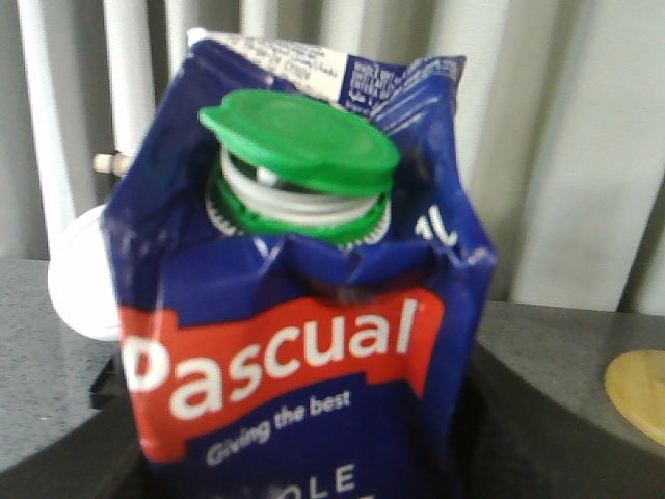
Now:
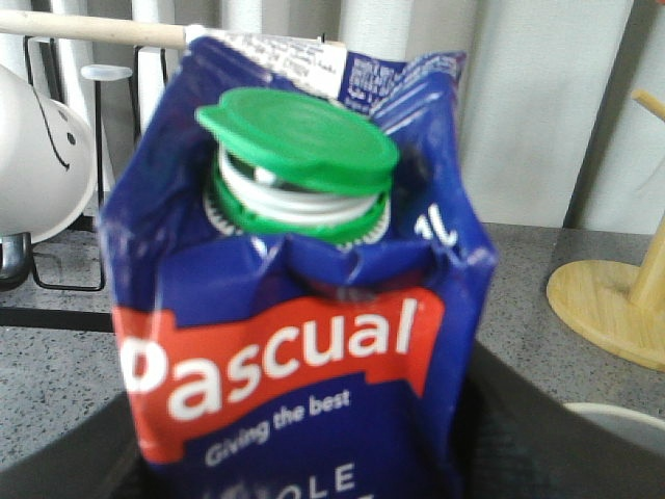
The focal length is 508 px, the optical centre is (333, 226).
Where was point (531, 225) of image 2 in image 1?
[587, 310]
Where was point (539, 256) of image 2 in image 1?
[596, 343]
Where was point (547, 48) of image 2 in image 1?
[603, 158]
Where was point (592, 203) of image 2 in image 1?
[646, 292]
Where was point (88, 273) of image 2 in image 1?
hidden
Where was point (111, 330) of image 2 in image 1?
hidden
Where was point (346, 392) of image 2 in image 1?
moved
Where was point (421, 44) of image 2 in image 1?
[487, 152]
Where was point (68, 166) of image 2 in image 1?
hidden
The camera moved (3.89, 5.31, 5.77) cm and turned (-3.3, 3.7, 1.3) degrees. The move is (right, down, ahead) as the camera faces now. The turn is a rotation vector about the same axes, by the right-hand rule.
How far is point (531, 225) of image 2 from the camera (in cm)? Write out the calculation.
Match in image 1: (587, 310)
Lens distortion: small
Without the rotation = (587, 310) rotated by (3.3, -3.7, -1.3) degrees = (547, 273)
Shift in y = 273 − 225 = 48 px
Pixels from centre = 273 − 226 = 47 px
Depth = (focal length × move down − pixels from centre × move ahead) ÷ shift = (508 × 5.31 − 47 × 5.77) ÷ 48 = (2697.48 − 271.19) ÷ 48 = 2426.29 ÷ 48 = 50.5 cm
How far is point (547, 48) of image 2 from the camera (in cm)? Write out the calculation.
Match in image 1: (603, 158)
Lens distortion: small
Without the rotation = (603, 158) rotated by (3.3, -3.7, -1.3) degrees = (563, 125)
Shift in y = 125 − 48 = 77 px
Pixels from centre = 125 − 226 = -101 px
Depth = (focal length × move down − pixels from centre × move ahead) ÷ shift = (508 × 5.31 − (-101) × 5.77) ÷ 77 = (2697.48 − (-582.77)) ÷ 77 = 3280.25 ÷ 77 = 42.6 cm
